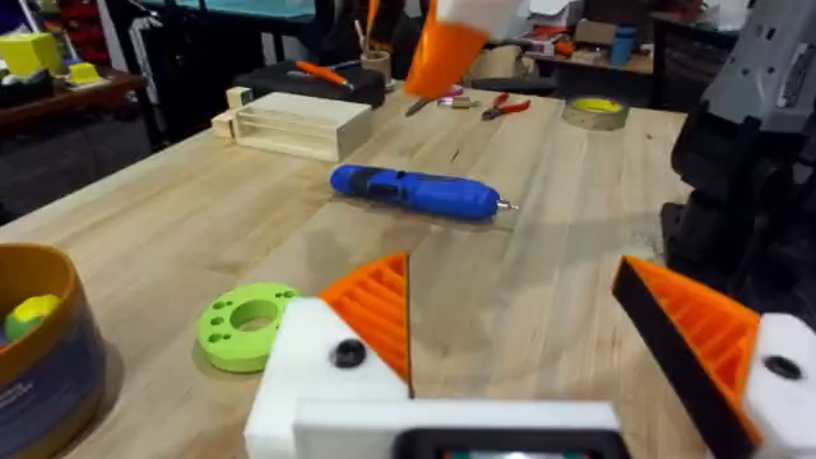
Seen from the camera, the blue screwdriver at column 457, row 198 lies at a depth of 20.2 inches.
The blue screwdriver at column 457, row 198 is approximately 1.7 inches in width.
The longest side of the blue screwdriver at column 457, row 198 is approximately 9.0 inches.
